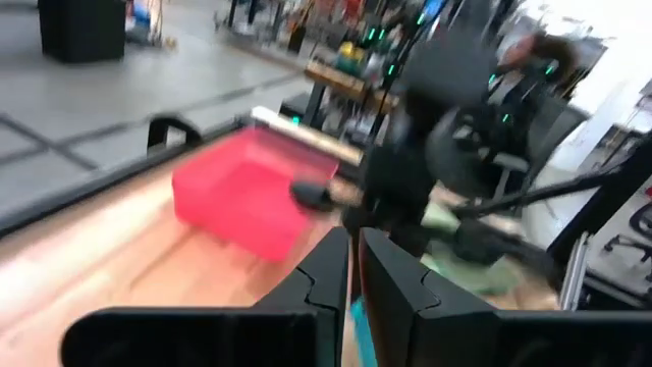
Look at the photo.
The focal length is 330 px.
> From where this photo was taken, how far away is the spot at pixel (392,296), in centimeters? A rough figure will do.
7 centimeters
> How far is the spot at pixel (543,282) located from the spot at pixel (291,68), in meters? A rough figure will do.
4.57 meters
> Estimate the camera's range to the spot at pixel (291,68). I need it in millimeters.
4708 millimeters
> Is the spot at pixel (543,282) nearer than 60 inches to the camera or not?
yes
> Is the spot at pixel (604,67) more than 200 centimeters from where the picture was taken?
yes
